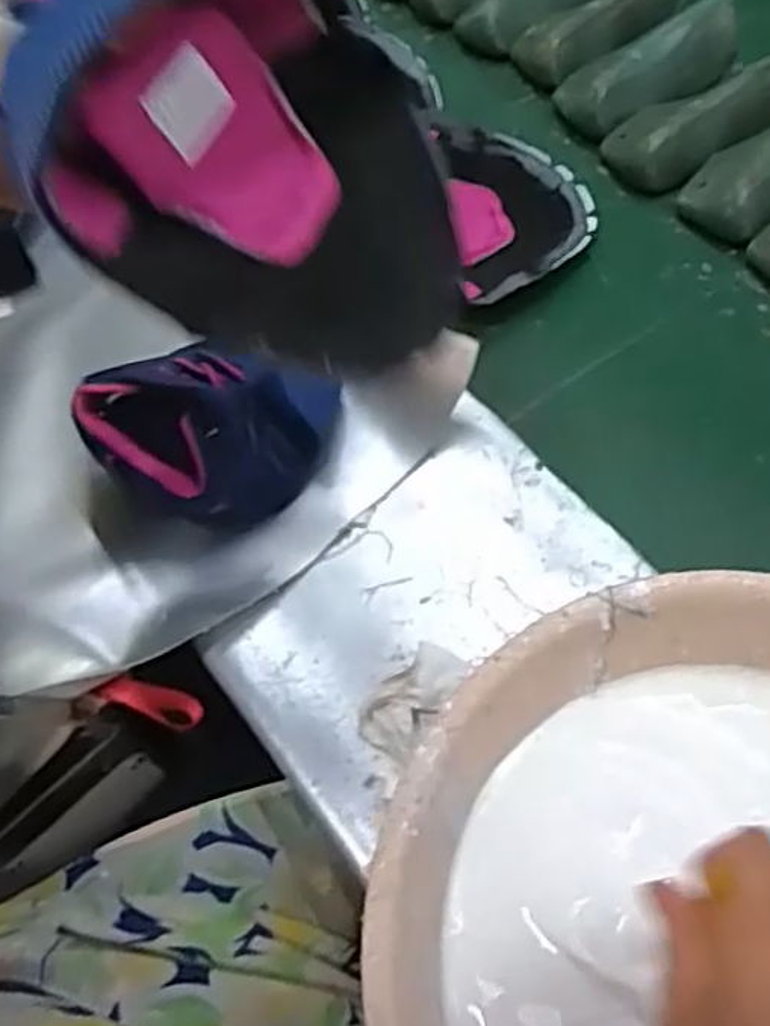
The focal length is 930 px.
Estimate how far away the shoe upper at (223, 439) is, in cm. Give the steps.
Opposite edges: (72, 419), (342, 419)
True size ≈ 18.1 cm
Apparent size = 342 − 72 = 270 px
Depth = focal length × true size / apparent size = 930 × 18.1 / 270 = 62.3 cm
